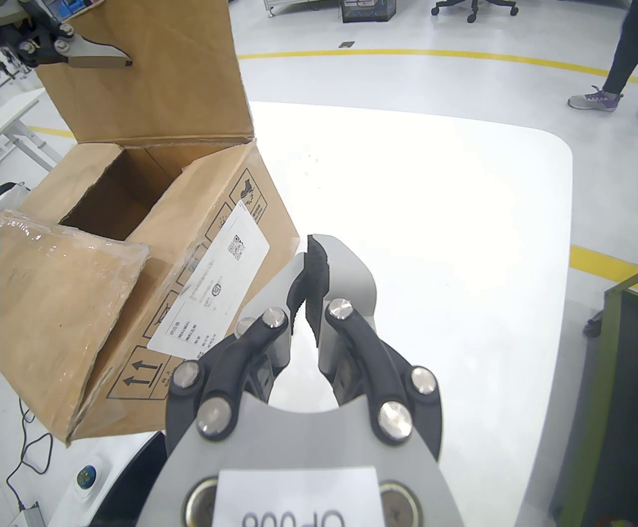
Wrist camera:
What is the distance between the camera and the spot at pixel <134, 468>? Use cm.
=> Around 49 centimetres.
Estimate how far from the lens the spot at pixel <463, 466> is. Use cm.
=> Around 19 centimetres.
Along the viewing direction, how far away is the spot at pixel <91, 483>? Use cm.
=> Around 47 centimetres.
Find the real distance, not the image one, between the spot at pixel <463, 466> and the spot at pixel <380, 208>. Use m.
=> Around 0.29 metres.
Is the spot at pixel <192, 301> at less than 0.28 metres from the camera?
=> Yes.
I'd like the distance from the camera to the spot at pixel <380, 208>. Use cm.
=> Around 33 centimetres.
